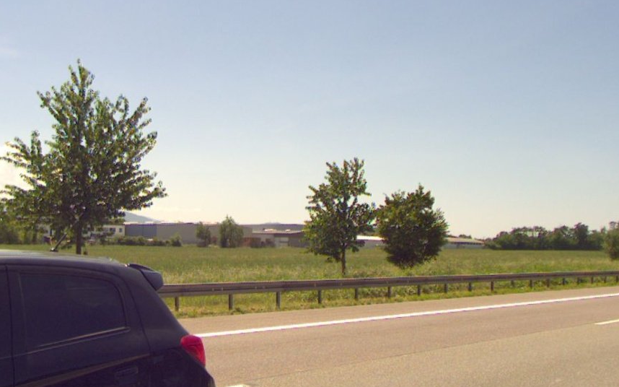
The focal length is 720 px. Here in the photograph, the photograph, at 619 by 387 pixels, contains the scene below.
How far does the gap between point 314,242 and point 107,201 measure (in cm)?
1378

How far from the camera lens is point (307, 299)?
2398 centimetres

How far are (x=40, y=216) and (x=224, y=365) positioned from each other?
14620 millimetres

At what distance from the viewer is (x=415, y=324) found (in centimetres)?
1574

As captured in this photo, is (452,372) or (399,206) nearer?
(452,372)

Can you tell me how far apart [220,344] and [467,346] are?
3.92 meters

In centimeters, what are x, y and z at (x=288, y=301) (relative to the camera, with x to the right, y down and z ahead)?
(-66, 314, 2192)

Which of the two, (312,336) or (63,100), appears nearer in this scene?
(312,336)

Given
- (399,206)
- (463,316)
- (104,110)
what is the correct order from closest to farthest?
(463,316) < (104,110) < (399,206)

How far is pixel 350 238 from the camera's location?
106 feet

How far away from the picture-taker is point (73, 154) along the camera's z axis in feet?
69.7

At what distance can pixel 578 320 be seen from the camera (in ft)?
57.2

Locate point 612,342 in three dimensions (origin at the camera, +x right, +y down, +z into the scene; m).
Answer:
(4.86, 2.39, 13.00)

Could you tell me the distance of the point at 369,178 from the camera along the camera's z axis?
110 feet

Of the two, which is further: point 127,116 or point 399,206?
point 399,206

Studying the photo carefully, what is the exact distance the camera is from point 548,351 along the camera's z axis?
1163 centimetres

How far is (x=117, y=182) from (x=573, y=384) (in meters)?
16.6

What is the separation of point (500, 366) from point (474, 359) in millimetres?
593

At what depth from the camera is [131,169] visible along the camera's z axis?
2230cm

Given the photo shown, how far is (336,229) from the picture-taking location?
32.8 m

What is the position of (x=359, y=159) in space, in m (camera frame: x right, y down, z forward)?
(2.10, -1.41, 33.37)

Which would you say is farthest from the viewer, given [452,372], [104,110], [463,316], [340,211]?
[340,211]

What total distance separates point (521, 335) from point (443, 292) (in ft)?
41.4
